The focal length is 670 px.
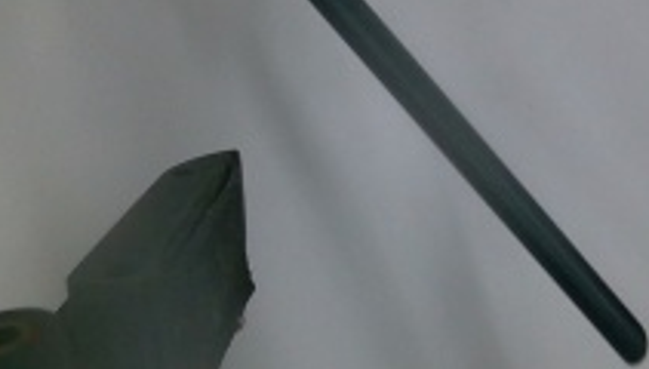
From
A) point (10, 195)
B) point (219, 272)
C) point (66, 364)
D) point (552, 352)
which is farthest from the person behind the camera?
point (10, 195)

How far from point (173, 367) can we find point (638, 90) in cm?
15.9

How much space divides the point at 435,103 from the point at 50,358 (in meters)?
0.07

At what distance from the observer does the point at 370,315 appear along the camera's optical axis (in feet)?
0.55

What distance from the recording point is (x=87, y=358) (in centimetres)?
7.0

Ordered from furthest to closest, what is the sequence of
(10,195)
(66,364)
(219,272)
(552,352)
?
1. (10,195)
2. (552,352)
3. (219,272)
4. (66,364)

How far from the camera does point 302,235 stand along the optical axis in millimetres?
176

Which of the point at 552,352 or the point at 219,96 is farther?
the point at 219,96

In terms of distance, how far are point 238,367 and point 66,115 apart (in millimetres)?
84

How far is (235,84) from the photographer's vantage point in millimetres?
190

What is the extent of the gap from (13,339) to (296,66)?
0.441 feet

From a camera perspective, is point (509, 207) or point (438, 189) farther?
point (438, 189)

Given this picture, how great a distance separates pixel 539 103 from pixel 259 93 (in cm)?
7.9

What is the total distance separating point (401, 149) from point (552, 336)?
62 mm

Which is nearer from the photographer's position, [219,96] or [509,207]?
[509,207]

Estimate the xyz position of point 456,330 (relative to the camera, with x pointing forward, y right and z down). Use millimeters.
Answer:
(166, 33, 36)

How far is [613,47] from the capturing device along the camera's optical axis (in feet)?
0.62

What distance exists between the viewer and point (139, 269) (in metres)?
0.07

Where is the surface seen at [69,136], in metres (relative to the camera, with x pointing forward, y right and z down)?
(0.188, -0.068, -0.013)

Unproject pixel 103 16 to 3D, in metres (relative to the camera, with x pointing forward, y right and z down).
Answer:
(0.199, -0.064, -0.049)

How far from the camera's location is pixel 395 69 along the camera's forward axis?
0.11 metres

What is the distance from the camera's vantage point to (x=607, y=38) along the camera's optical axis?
0.19 m

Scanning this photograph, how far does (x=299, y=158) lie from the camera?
182mm
